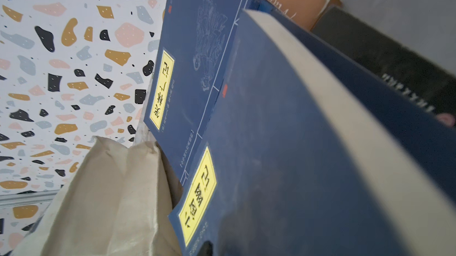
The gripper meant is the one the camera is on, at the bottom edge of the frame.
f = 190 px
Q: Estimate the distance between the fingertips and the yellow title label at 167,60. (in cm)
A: approx. 21.0cm
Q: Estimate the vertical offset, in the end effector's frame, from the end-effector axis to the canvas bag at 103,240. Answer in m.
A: 0.132m down
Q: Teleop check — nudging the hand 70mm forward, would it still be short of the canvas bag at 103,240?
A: yes
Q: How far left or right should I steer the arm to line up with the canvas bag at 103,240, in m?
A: 0.187m left
